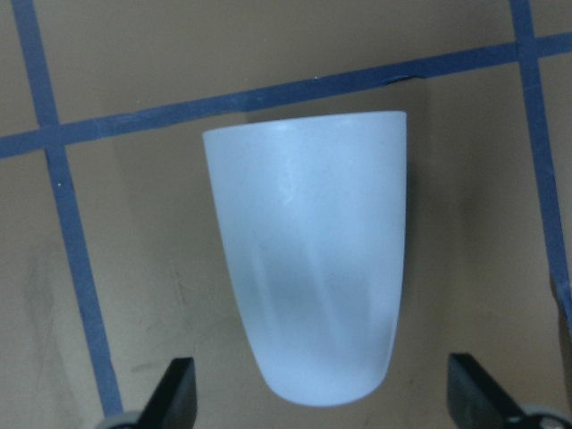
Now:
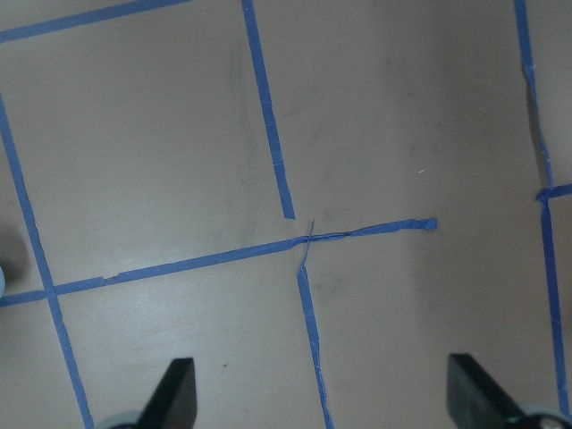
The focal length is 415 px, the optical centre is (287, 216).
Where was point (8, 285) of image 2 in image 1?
out of view
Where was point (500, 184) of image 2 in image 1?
out of view
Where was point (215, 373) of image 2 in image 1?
out of view
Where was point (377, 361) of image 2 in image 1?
out of view
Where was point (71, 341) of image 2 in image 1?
out of view
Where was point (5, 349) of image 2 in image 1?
out of view
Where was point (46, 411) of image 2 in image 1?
out of view
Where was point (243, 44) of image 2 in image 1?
[56, 243]
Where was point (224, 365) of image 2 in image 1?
out of view
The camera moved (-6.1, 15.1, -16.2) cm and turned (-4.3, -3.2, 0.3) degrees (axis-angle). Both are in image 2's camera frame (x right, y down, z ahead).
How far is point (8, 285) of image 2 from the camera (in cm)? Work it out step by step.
Same point in image 1: out of view, so can't triangulate
Depth by eye: about 40.2 cm
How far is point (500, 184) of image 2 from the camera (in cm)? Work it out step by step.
Same point in image 1: out of view, so can't triangulate
Depth by eye: about 38.6 cm
